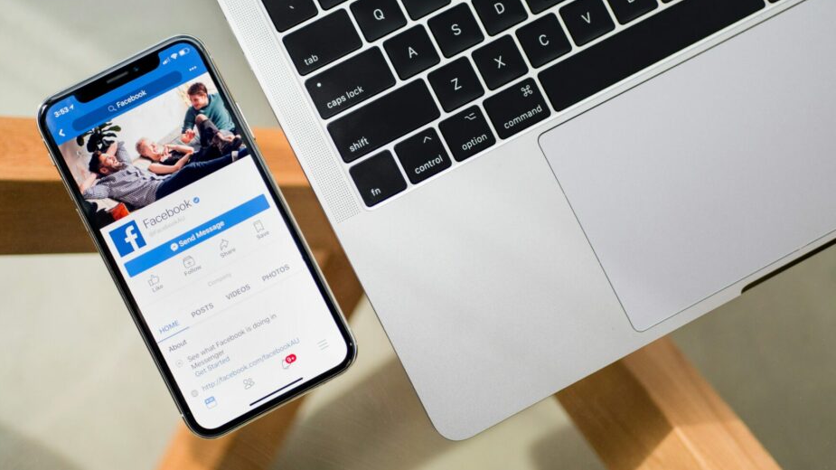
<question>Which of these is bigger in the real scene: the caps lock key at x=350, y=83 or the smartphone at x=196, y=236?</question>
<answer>the smartphone</answer>
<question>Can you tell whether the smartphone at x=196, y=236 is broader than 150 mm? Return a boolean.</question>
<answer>false</answer>
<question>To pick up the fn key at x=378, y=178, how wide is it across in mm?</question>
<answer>approx. 17 mm</answer>
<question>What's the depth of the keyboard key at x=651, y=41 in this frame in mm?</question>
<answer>approx. 314 mm</answer>
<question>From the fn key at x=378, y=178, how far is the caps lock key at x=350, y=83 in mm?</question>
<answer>approx. 37 mm</answer>
